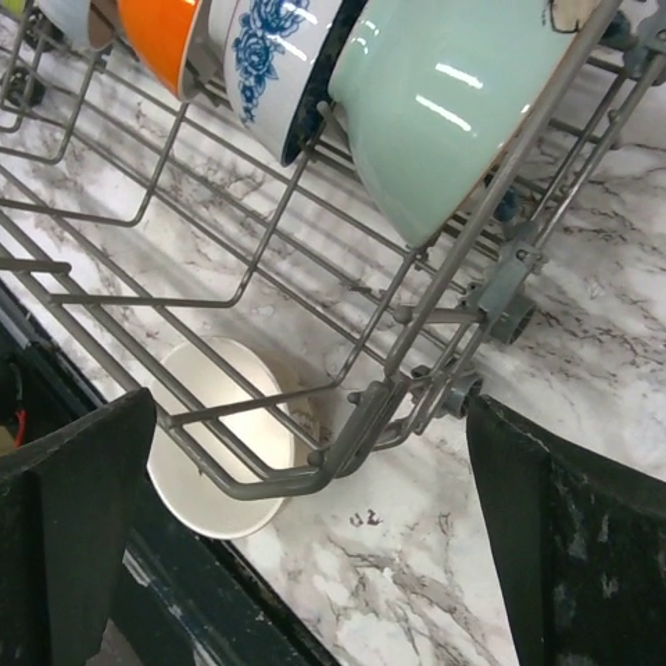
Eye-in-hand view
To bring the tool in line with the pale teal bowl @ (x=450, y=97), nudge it right.
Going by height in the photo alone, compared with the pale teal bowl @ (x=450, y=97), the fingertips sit lower.
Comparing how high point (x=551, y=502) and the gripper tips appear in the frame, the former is lower.
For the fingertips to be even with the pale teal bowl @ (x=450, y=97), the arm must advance 9.0 centimetres.
